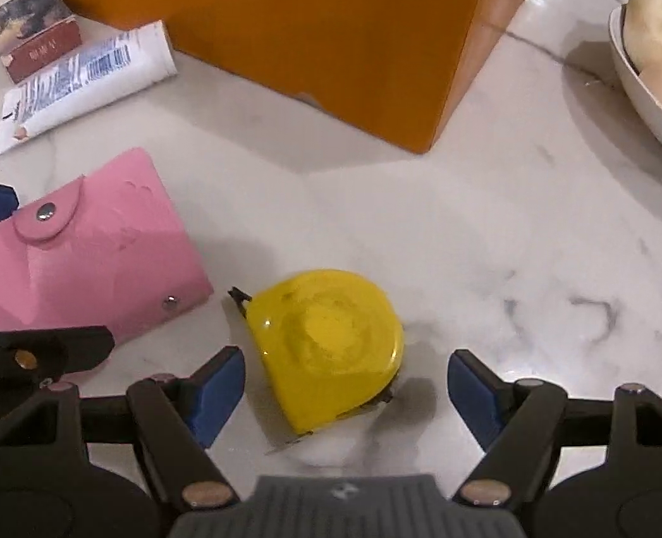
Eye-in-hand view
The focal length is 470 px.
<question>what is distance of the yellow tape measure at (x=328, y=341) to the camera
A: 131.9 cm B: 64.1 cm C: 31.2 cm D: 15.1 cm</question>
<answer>D: 15.1 cm</answer>
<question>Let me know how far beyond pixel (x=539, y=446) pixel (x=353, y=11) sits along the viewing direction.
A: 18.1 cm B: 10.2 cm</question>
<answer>B: 10.2 cm</answer>
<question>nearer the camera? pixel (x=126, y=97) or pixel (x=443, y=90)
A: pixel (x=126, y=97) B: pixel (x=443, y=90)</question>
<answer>B: pixel (x=443, y=90)</answer>
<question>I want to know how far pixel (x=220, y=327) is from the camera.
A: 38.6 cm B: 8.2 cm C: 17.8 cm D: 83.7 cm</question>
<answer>C: 17.8 cm</answer>
